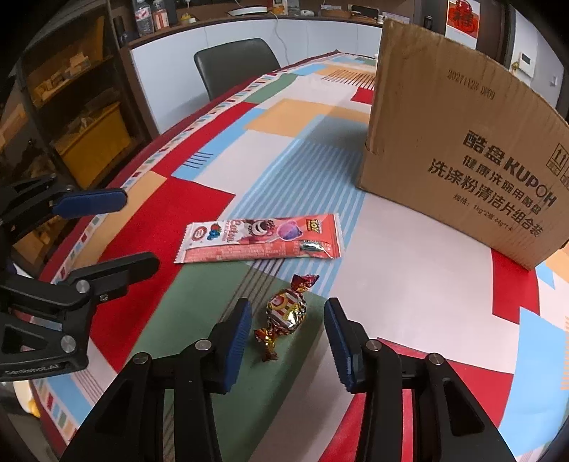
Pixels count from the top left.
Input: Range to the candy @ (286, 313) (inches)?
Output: 4.7 inches.
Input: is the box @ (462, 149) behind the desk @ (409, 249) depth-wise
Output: Nope.
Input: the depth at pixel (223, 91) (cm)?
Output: 59.1 centimetres.
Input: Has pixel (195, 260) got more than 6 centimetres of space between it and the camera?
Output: Yep.
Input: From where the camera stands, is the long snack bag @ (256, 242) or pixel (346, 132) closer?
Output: The long snack bag @ (256, 242).
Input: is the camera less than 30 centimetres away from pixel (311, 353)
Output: Yep.
